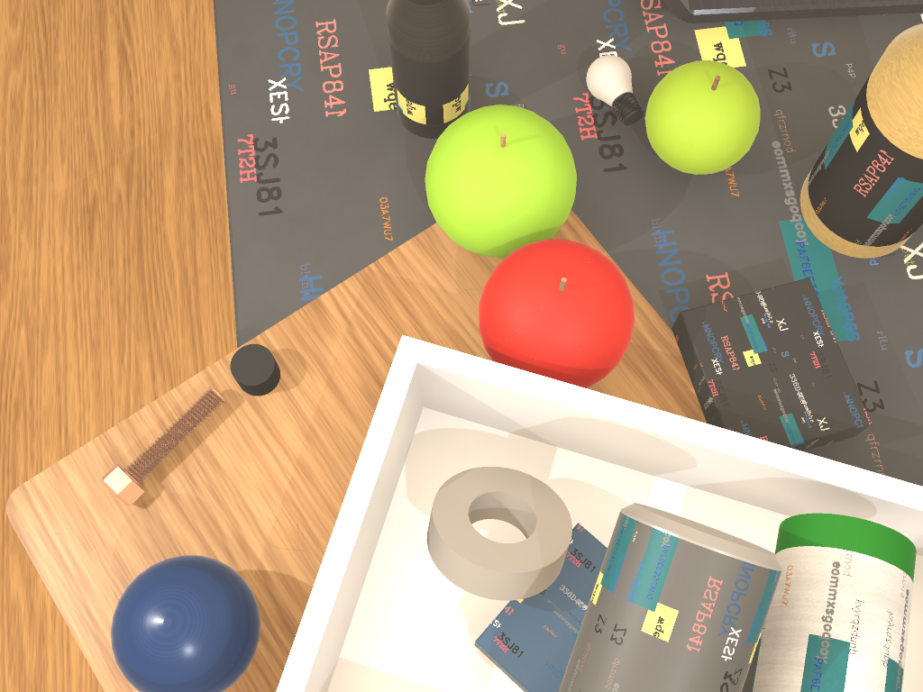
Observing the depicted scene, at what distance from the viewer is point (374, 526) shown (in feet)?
1.62

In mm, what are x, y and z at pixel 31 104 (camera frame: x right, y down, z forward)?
(-550, -310, 1326)

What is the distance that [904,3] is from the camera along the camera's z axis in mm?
623

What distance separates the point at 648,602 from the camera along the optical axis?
0.39 metres

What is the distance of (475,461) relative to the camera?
1.759 feet

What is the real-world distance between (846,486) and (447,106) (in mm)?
290

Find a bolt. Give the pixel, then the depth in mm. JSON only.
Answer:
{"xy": [131, 478], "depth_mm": 523}

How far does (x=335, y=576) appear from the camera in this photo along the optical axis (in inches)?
17.55

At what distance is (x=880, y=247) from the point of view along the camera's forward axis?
56.5cm

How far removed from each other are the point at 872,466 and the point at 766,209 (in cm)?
15.4

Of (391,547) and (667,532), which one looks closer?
(667,532)

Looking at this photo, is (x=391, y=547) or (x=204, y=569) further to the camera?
(x=391, y=547)

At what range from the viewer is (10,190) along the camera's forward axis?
1283mm

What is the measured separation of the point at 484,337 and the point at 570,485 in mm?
89

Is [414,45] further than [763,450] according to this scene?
Yes

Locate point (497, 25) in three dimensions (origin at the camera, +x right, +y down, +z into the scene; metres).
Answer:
(0.022, -0.196, 0.632)

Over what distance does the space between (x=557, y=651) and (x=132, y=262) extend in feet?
3.02

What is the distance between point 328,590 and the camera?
444 mm
